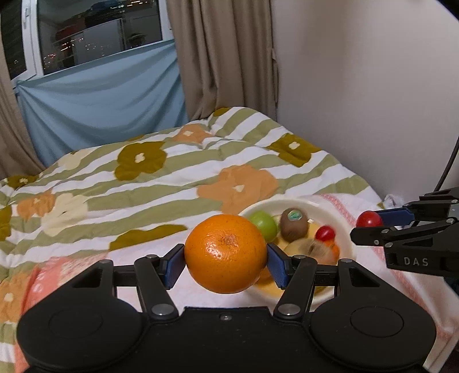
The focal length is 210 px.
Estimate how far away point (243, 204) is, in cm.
68.8
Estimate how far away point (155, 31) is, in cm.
101.7
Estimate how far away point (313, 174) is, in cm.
74.6
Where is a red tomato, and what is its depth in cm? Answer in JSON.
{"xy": [369, 218], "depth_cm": 17.8}
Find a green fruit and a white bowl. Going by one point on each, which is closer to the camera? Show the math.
Green fruit: at (263, 220), depth ≈ 31.0 cm
White bowl: at (318, 209), depth ≈ 35.1 cm
Comparison: 31.0 < 35.1
Closer to the camera: green fruit
